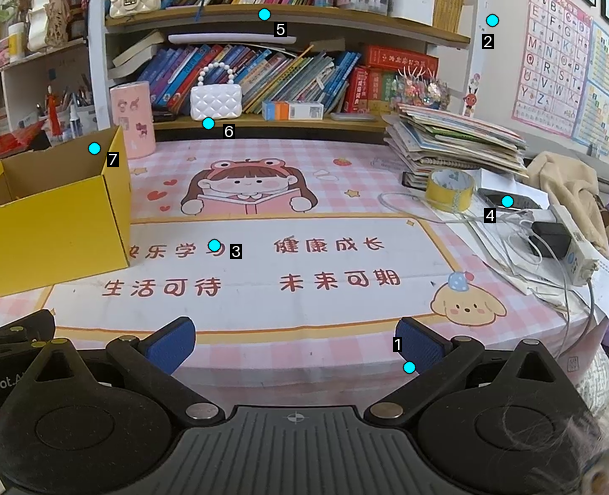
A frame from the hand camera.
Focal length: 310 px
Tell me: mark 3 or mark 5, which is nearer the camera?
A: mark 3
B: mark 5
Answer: A: mark 3
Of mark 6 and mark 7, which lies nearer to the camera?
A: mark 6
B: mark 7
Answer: B: mark 7
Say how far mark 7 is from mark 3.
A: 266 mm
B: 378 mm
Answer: A: 266 mm
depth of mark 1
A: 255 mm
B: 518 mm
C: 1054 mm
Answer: A: 255 mm
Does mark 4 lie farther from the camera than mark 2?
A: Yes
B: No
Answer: B: No
